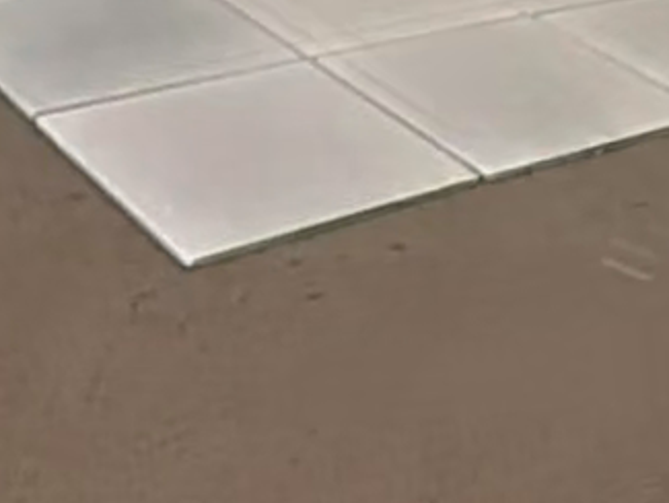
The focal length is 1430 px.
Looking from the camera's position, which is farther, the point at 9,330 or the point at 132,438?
the point at 9,330

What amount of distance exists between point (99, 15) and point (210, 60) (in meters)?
0.175

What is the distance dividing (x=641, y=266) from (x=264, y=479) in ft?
1.353

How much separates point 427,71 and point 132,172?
378 mm

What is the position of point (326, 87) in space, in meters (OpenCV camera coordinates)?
(-0.008, -0.168, 1.473)

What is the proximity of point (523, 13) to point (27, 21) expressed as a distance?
1.880 ft

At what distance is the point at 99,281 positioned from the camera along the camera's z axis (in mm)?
1161

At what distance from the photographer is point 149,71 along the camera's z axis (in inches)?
59.33

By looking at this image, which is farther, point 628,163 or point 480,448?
point 628,163

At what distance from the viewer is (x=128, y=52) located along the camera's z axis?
5.049 feet

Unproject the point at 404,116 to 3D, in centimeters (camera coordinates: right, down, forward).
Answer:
(7.0, -13.6, 144.0)

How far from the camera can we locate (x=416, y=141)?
4.521 feet

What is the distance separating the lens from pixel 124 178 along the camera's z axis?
1309 mm

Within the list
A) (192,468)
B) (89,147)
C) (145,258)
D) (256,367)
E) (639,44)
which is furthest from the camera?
(639,44)

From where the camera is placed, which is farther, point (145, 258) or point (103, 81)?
point (103, 81)

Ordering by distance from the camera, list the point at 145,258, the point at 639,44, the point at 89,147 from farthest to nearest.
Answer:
the point at 639,44
the point at 89,147
the point at 145,258

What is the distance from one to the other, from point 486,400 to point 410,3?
78.3cm

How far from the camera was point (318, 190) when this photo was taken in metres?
1.292

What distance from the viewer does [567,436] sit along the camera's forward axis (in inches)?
39.13

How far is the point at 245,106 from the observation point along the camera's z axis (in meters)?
1.438

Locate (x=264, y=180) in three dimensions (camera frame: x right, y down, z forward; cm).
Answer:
(-6.3, -6.5, 131.2)

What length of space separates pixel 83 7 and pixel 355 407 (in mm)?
801

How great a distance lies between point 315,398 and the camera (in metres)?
1.009
